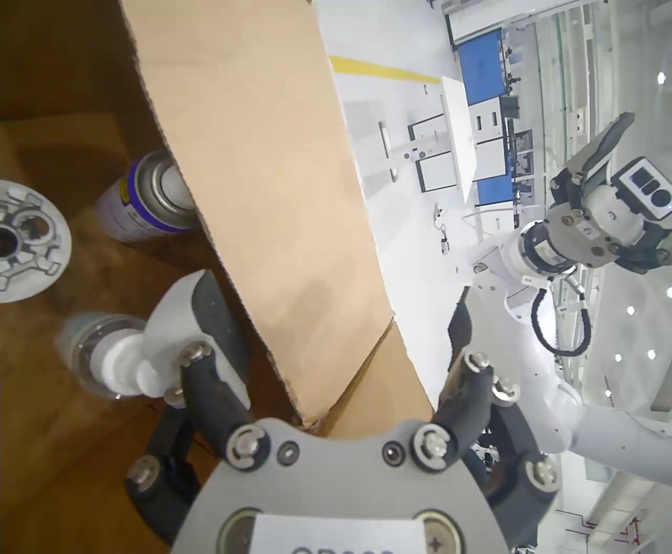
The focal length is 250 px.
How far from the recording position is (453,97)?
1.214m

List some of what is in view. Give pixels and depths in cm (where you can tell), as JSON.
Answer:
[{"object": "clear white-capped bottle", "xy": [100, 357]}, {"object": "spray can", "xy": [147, 200], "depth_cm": 13.2}, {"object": "white perforated disc", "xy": [26, 242]}]

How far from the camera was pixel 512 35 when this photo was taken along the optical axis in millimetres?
4102

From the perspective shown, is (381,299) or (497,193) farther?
(497,193)

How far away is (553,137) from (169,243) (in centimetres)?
676.0

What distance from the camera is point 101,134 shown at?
0.571 ft

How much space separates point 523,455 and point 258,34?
19.5cm

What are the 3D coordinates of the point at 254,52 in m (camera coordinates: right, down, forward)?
(-0.040, -0.105, 0.111)

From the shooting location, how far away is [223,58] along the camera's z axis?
0.328ft

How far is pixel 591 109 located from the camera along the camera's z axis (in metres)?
4.141

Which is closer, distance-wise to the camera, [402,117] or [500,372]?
[500,372]

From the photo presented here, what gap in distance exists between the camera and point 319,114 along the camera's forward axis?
0.479 feet

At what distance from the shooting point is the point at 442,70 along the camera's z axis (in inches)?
141.28

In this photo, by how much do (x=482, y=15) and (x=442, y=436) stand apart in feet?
19.666

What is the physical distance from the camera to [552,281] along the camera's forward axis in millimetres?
282

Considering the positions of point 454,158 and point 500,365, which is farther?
point 454,158

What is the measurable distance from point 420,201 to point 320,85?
2.838 meters

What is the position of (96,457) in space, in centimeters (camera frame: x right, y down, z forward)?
(-16.5, 12.2, 15.4)
